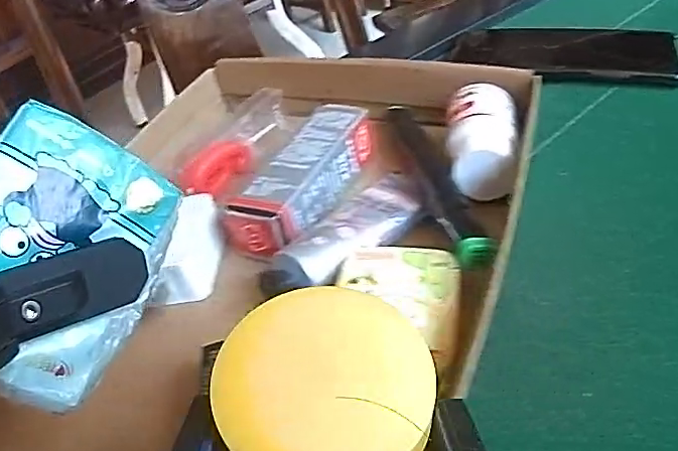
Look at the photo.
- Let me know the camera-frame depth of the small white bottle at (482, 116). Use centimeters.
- 28.1 cm
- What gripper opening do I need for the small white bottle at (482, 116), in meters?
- 0.033 m
